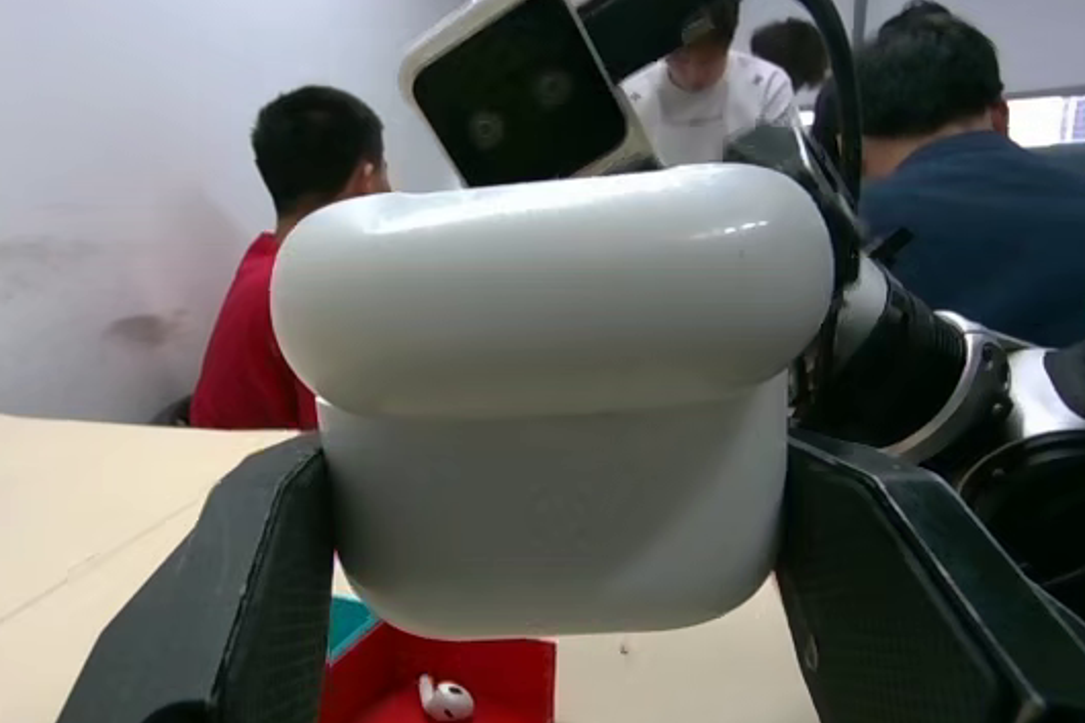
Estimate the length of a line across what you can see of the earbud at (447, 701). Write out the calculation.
Real size ≈ 2.4 cm
Edges: (421, 694), (474, 710)
Size in pixels = √((474 − 421)² + (710 − 694)²) = 55 px
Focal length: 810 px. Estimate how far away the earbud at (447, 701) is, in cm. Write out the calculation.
Distance from the camera = focal length × real size ÷ size in pixels = 810 × 2.4 ÷ 55 = 35.3 cm
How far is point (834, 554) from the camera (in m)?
0.082
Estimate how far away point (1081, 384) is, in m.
0.272
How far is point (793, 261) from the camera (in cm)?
7.6
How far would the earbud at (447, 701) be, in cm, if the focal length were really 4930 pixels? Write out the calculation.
Distance from the camera = focal length × real size ÷ size in pixels = 4930 × 2.4 ÷ 55 = 215.1 cm
